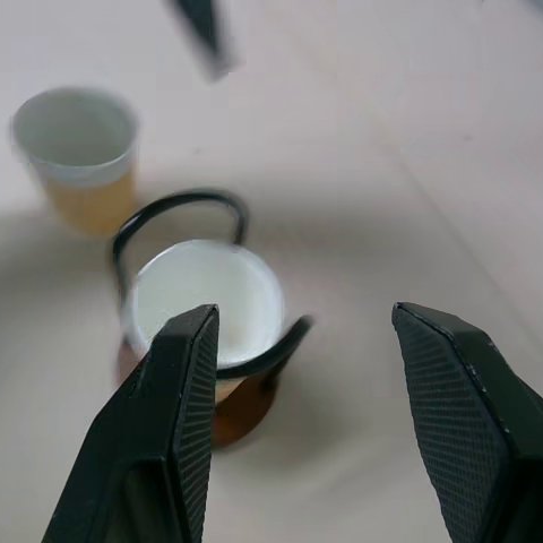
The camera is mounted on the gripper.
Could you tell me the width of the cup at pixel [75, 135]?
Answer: 6.8 cm.
